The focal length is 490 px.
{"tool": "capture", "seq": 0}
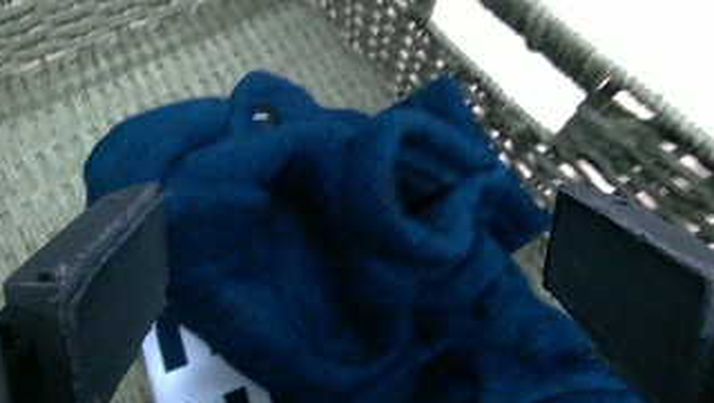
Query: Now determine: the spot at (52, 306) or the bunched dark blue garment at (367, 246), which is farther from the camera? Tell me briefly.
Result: The farther one is the bunched dark blue garment at (367, 246).
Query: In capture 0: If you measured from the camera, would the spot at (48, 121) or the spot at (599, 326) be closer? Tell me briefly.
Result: The spot at (599, 326) is nearer.
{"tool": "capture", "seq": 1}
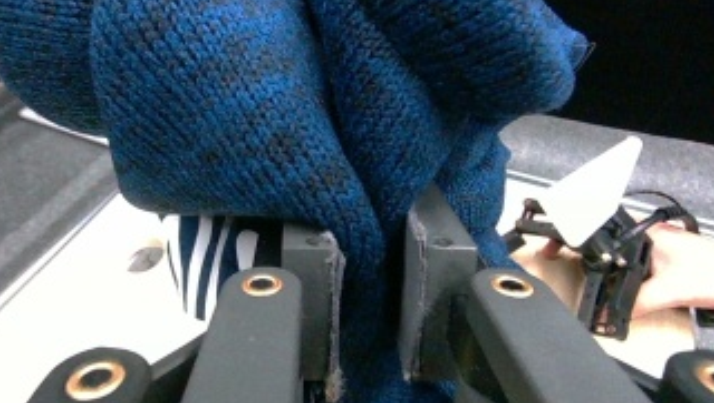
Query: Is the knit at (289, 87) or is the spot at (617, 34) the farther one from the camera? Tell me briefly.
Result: That's the spot at (617, 34).
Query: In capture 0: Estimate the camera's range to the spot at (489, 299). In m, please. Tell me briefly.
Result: Roughly 0.191 m.
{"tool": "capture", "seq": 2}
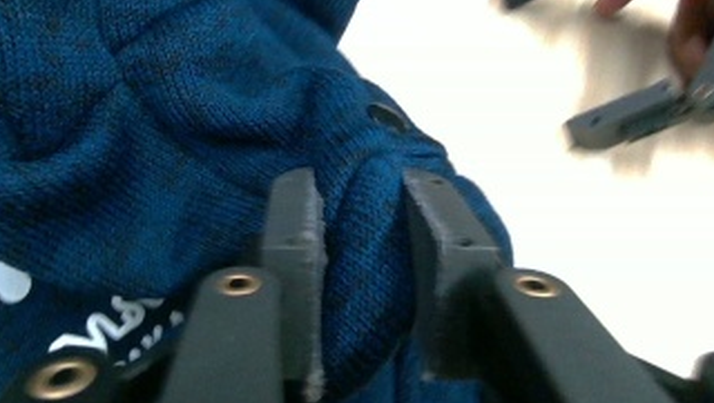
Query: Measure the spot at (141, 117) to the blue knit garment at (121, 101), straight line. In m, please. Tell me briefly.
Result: Best guess: 0.006 m.
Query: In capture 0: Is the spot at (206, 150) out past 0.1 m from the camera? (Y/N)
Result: Y.
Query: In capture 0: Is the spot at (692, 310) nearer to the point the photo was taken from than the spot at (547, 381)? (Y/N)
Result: Y.
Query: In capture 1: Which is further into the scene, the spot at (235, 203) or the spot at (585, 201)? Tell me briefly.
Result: The spot at (585, 201) is more distant.
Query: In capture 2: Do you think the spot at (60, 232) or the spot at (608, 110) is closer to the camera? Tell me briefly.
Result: That's the spot at (60, 232).
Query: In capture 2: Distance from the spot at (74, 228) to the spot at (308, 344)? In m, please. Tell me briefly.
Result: Around 0.053 m, point to point.
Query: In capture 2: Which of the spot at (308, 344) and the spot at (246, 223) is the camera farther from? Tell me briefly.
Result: That's the spot at (246, 223).
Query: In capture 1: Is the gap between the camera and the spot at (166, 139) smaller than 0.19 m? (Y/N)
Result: Y.
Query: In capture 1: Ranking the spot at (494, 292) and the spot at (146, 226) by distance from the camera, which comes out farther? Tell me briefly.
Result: Probably the spot at (146, 226).
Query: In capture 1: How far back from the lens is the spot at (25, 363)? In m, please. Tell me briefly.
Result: Somewhere near 0.414 m.
